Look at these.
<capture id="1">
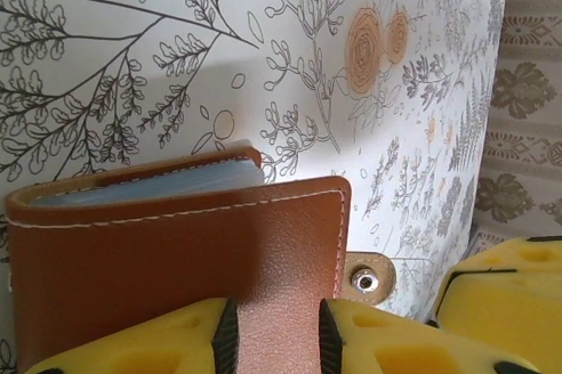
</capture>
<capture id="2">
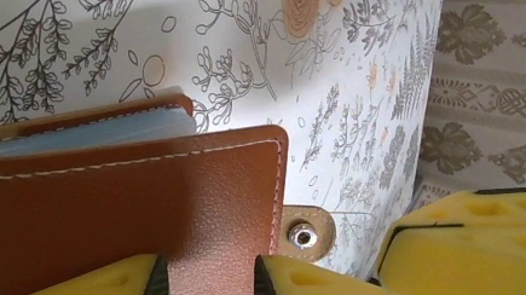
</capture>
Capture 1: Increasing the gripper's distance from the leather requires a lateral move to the right.
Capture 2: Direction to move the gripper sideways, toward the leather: left.
